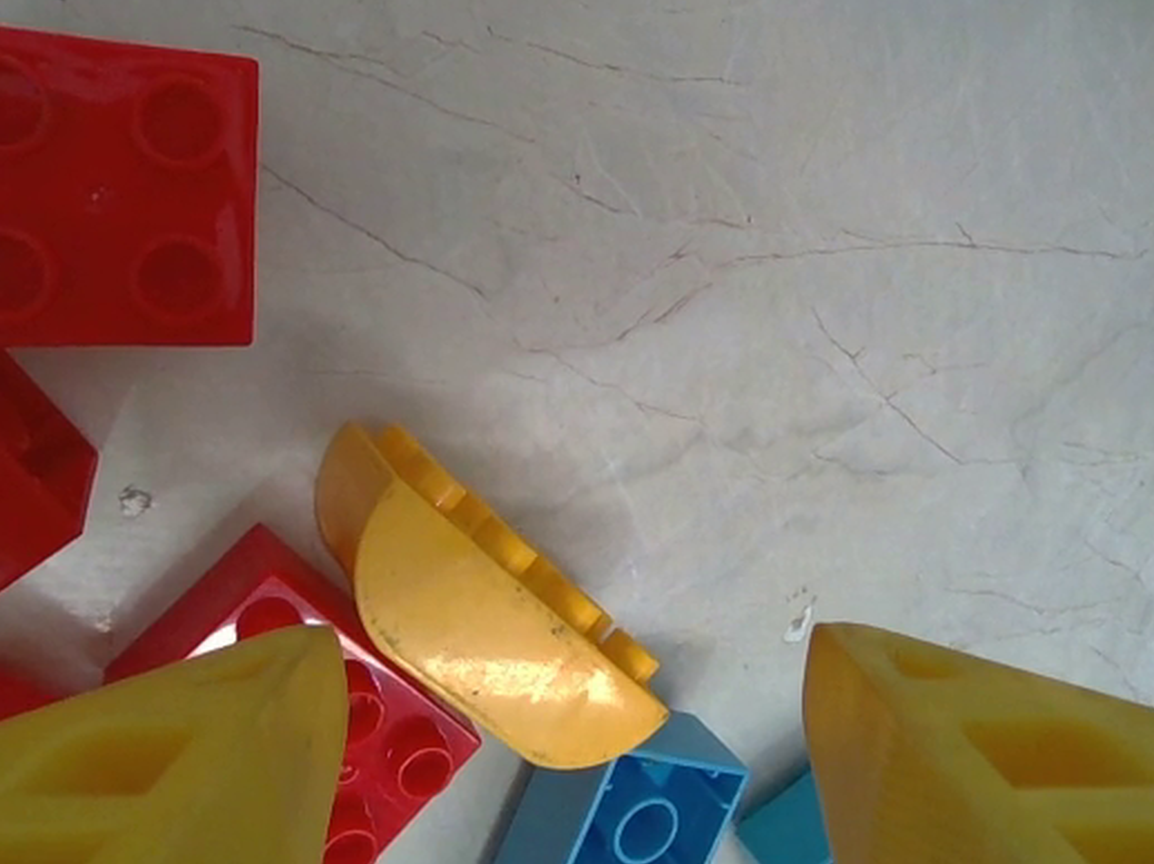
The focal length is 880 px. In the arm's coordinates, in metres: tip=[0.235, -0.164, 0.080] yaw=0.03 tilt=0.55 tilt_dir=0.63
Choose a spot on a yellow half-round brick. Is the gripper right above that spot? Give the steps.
Yellow half-round brick: at (495, 611)
Spot straight below the gripper: (467, 565)
Gap right in the picture ≈ 0.005 m
Gap up in the picture ≈ -0.007 m
Picture right, in the arm's axes = (cos(yaw), sin(yaw)) = (cos(0.03), sin(0.03)) = (1.000, 0.030)
Picture up, in the arm's axes = (-sin(yaw), cos(yaw)) = (-0.030, 1.000)
Move = gap right × picture right + gap up × picture up = 0.005 × (1.000, 0.030) + (-0.007) × (-0.030, 1.000) = (0.005, -0.007) m
Target = tip + move = (0.235, -0.164) + (0.005, -0.007) = (0.240, -0.171) m
Length of the move = √(0.005² + (-0.007)²) = 0.009 m
Lined up (within 0.02 m)? 0.009 < 0.02, so yes
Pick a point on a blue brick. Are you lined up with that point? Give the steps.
Blue brick: at (651, 818)
Spot straight below the gripper: (467, 565)
Gap right in the picture ≈ 0.038 m
Gap up in the picture ≈ -0.060 m
Picture right, in the arm's axes = (cos(yaw), sin(yaw)) = (cos(0.03), sin(0.03)) = (1.000, 0.030)
Picture up, in the arm's axes = (-sin(yaw), cos(yaw)) = (-0.030, 1.000)
Move = gap right × picture right + gap up × picture up = 0.038 × (1.000, 0.030) + (-0.060) × (-0.030, 1.000) = (0.040, -0.059) m
Target = tip + move = (0.235, -0.164) + (0.040, -0.059) = (0.275, -0.223) m
Length of the move = √(0.040² + (-0.059)²) = 0.071 m
Lined up (within 0.02 m)? 0.071 ≥ 0.02, so no
